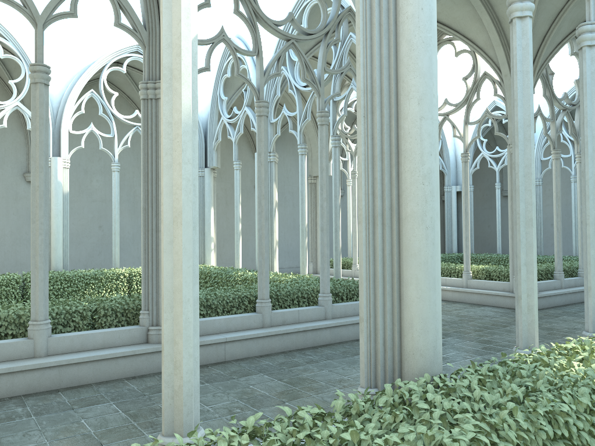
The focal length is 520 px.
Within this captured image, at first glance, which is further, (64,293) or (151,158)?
(64,293)

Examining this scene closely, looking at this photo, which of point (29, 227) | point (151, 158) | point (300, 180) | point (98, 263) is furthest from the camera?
point (98, 263)

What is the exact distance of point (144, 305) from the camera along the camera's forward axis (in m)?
7.30

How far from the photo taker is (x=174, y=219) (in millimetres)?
2741

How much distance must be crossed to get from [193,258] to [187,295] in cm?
21

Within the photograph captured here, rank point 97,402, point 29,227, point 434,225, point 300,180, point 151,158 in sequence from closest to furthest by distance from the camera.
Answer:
point 434,225 → point 97,402 → point 151,158 → point 300,180 → point 29,227

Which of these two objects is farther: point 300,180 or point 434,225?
point 300,180

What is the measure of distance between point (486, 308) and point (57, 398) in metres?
9.97

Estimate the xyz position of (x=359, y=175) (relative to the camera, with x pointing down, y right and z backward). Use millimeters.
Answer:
(-329, 430, -3578)

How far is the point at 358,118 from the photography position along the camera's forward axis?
3.59 meters

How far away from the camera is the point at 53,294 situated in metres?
13.5

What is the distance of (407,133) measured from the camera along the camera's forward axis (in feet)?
11.5

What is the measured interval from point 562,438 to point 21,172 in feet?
60.8

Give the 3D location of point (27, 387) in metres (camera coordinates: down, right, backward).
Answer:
(1.95, -3.20, -6.11)

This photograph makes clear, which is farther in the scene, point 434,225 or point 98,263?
point 98,263

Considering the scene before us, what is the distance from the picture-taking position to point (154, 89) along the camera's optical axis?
735 cm

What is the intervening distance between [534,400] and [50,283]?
1287 cm

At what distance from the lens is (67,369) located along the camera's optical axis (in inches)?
251

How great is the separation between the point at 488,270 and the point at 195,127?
12.8 metres

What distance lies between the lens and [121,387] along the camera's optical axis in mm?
6358

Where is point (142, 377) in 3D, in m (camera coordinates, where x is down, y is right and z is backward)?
(2.03, -2.03, -6.76)

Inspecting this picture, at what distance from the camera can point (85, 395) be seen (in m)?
6.04

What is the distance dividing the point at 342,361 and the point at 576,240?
53.1ft
